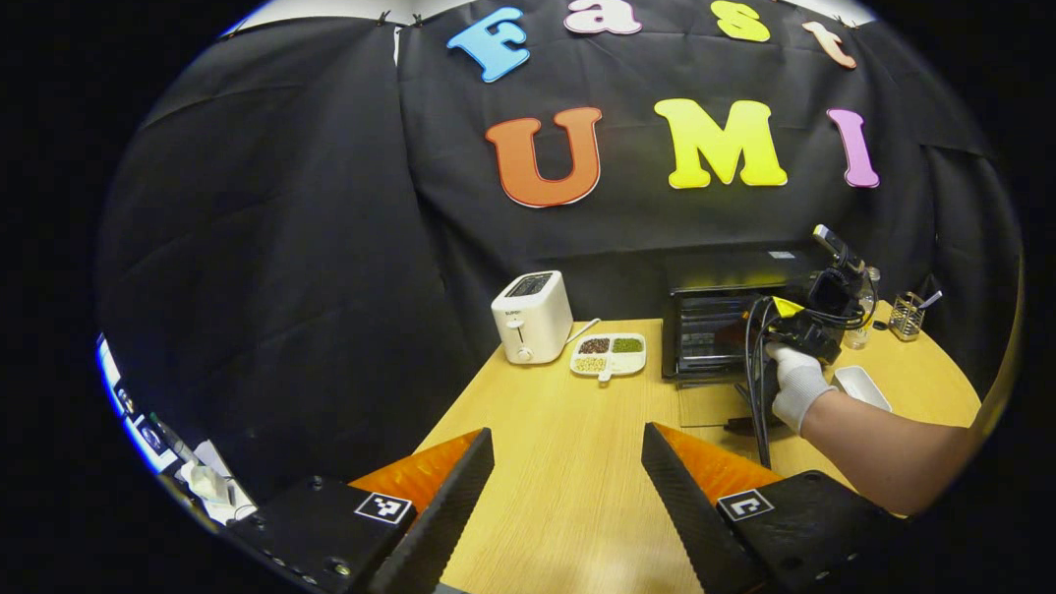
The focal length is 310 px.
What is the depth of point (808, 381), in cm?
21.6
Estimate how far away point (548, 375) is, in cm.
60.0
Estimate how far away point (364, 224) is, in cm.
63.3
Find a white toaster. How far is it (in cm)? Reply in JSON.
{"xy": [531, 312], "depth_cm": 58.7}
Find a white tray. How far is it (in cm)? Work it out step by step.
Location: (623, 364)
Edges: (570, 357), (645, 357)
Span in pixels = 645 - 570 = 75 px
True span ≈ 14.8 cm
Depth = focal length * true span / span in pixels = 310 * 14.8 / 75 = 61.2 cm
